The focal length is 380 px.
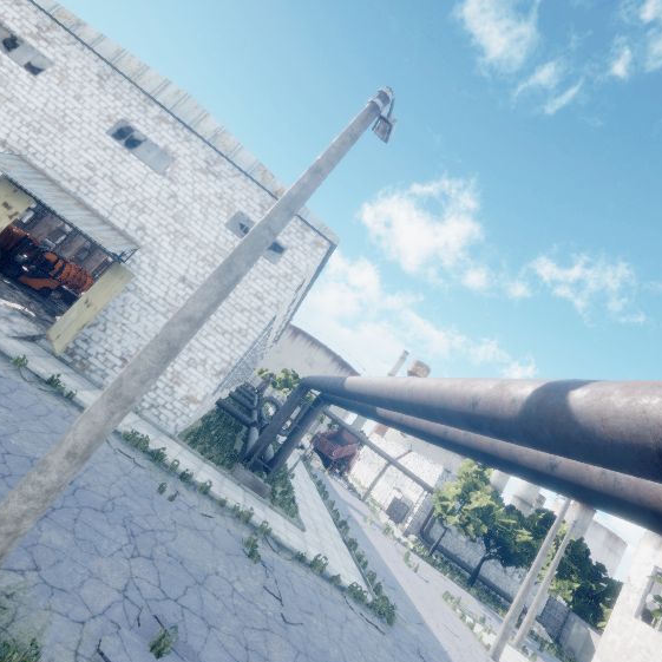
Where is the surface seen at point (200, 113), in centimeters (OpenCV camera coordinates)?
(-602, -1007, 1748)

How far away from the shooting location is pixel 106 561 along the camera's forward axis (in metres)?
6.81

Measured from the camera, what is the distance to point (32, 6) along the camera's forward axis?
16911 mm

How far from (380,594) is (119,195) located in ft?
64.4

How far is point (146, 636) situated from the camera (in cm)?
590

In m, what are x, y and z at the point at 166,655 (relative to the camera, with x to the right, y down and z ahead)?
(-2.40, 4.78, 5.83)

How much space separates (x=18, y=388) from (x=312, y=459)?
2984 centimetres

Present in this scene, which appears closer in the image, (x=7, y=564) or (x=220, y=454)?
(x=7, y=564)

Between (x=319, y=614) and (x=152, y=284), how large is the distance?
1357cm

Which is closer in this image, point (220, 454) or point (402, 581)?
point (220, 454)

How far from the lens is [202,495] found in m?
12.4

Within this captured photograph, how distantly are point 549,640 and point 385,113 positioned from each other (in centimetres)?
4815

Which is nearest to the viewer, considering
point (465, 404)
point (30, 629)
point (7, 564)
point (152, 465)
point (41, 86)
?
point (465, 404)

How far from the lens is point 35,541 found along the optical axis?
243 inches

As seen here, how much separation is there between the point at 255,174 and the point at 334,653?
57.6 ft

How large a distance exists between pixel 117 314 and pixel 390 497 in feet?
135

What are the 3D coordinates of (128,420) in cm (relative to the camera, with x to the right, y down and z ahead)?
(-731, 322, 1414)

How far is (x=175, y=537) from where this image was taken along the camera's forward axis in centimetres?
899

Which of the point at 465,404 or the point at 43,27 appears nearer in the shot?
the point at 465,404

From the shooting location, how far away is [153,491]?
34.1ft

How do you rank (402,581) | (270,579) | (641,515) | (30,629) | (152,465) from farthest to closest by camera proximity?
(402,581), (152,465), (270,579), (30,629), (641,515)

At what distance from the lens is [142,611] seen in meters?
6.16

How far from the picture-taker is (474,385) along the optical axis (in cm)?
375
